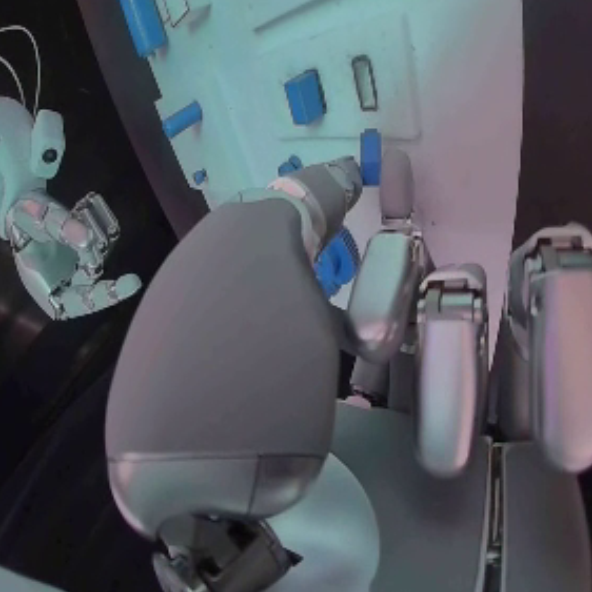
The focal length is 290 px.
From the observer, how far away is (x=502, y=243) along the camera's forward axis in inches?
5.50

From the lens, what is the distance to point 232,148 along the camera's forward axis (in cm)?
26.4

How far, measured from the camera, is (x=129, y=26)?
214mm

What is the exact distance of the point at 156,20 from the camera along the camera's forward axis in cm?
21.7

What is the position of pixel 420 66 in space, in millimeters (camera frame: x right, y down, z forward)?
(59, -89, 112)

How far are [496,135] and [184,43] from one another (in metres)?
0.28

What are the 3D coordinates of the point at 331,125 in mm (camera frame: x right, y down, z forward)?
(21, -86, 167)

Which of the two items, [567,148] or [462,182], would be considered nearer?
[567,148]

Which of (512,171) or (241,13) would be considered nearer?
(512,171)

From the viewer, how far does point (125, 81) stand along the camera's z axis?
411 mm

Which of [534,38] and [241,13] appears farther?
[241,13]

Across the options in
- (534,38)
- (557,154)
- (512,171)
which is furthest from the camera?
(512,171)

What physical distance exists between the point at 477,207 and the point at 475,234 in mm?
17

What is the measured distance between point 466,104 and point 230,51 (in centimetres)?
18.0

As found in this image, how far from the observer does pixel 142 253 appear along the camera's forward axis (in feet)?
3.73

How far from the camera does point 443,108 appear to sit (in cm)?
11.8

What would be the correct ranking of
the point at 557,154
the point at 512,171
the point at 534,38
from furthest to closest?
the point at 512,171, the point at 557,154, the point at 534,38

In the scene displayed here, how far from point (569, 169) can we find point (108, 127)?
1.26 m

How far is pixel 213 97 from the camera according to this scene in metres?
0.24

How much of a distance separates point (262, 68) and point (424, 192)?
133 millimetres

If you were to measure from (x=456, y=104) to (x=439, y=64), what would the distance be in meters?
0.02

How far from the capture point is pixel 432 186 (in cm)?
15.1

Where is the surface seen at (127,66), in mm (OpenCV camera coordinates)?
(-293, -286, 372)
